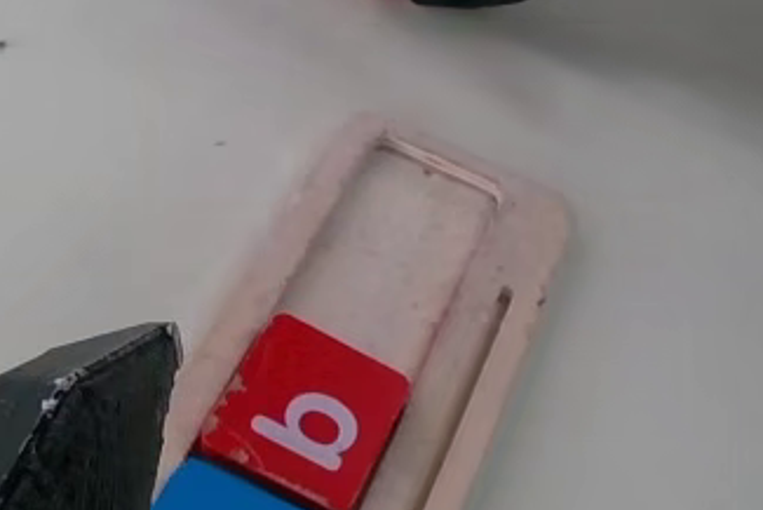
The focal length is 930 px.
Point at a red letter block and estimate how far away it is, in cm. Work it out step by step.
Location: (306, 414)
Endpoints: (234, 378), (381, 452)
Size in pixels = √((381 − 234)² + (452 − 378)²) = 165 px
True size ≈ 3.1 cm
Depth = focal length × true size ÷ size in pixels = 930 × 3.1 ÷ 165 = 17.5 cm
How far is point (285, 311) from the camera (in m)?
0.189
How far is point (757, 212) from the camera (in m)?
0.234
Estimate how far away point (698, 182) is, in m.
0.234
